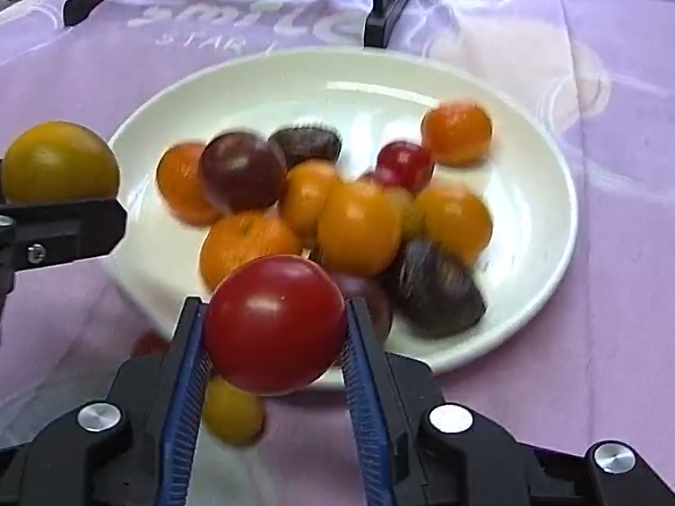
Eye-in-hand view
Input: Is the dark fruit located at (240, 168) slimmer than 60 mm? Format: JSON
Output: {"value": true}
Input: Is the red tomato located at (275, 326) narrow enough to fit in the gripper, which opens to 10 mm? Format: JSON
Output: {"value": false}
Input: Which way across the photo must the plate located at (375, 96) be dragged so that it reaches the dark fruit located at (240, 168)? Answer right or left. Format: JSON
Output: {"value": "left"}
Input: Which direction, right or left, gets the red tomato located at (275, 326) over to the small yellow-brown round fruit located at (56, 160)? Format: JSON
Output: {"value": "left"}
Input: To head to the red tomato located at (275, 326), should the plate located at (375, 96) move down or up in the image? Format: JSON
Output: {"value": "down"}
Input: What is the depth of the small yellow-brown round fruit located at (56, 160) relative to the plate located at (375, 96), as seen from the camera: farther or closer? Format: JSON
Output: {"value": "closer"}
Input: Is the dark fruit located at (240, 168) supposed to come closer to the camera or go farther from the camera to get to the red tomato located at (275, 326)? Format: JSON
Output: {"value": "closer"}
